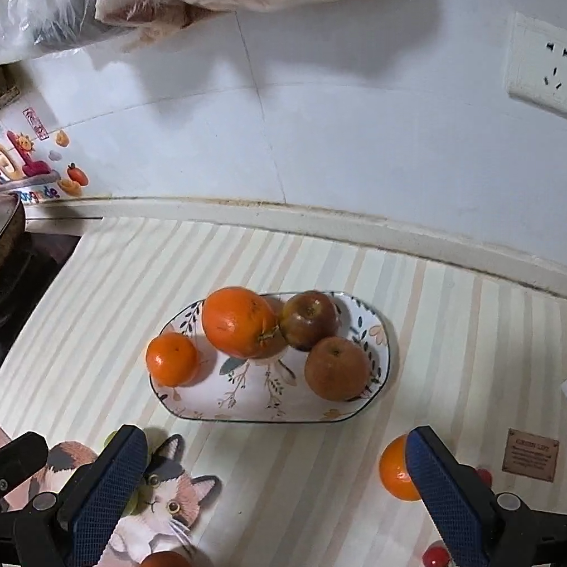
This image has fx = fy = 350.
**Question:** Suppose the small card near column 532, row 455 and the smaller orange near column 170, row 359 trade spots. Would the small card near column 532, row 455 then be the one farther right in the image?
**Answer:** No

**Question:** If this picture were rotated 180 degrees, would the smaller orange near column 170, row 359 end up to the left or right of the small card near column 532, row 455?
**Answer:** Right

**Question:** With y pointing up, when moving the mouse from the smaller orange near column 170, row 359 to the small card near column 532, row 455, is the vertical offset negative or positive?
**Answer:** Negative

